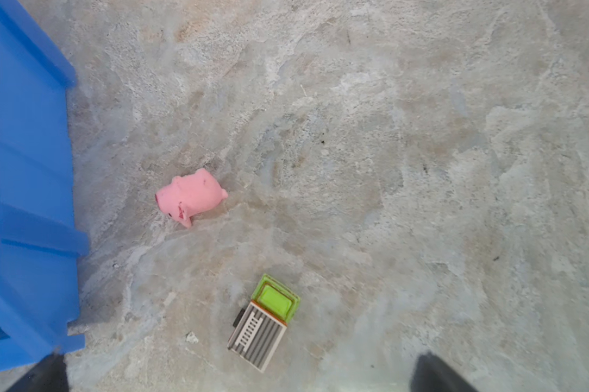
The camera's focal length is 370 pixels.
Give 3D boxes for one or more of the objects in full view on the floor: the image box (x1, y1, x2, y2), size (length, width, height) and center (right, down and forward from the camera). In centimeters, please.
pink pig toy: [155, 168, 228, 228]; [4.0, 3.0, 3.2]; [-7.2, 0.1, 25.7] cm

